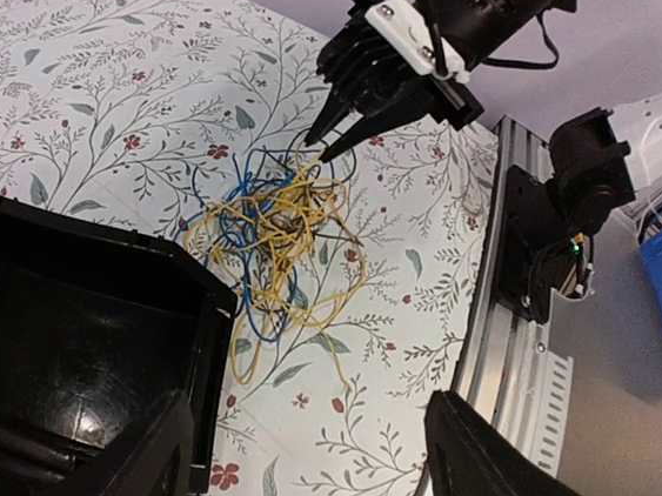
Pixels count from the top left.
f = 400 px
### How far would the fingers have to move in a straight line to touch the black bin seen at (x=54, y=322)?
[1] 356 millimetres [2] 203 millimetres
2

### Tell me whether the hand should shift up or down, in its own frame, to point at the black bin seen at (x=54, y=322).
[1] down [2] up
1

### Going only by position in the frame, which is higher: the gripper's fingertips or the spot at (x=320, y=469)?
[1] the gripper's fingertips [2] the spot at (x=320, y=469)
1

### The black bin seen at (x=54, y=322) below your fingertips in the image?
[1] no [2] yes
1

